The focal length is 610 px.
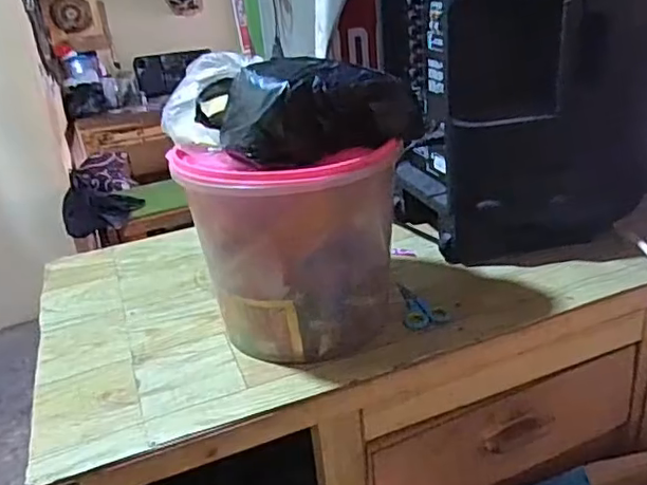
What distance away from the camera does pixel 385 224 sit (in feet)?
2.354

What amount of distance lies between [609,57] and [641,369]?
1.416 ft

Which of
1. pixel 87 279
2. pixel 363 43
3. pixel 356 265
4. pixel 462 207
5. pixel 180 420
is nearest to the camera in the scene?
pixel 180 420

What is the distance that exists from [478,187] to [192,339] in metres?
0.429

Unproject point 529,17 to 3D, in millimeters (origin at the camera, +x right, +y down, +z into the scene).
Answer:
(251, -275, 728)

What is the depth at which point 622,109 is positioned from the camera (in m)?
0.783

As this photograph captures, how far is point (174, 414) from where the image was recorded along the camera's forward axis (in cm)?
65.2

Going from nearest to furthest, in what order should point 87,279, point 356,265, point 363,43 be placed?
point 356,265, point 87,279, point 363,43

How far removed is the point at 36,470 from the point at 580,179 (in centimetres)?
73.0

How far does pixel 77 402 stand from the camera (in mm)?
686

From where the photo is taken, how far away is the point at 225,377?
0.702m

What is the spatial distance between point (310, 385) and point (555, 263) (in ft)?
1.421

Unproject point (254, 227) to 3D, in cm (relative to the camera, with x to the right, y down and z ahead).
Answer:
(-7.5, -1.6, 66.3)

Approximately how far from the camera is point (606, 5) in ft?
2.340

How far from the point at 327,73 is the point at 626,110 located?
16.83 inches

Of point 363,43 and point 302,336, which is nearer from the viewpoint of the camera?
point 302,336

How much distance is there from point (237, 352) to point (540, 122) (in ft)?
1.596

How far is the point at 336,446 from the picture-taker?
69.4 cm

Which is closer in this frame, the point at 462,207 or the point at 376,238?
the point at 376,238

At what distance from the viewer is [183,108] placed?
0.691 metres

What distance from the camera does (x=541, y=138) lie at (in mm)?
793

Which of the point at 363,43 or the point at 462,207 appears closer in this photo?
the point at 462,207

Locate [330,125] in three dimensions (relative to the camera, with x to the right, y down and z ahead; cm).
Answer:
(0.7, -11.9, 61.4)
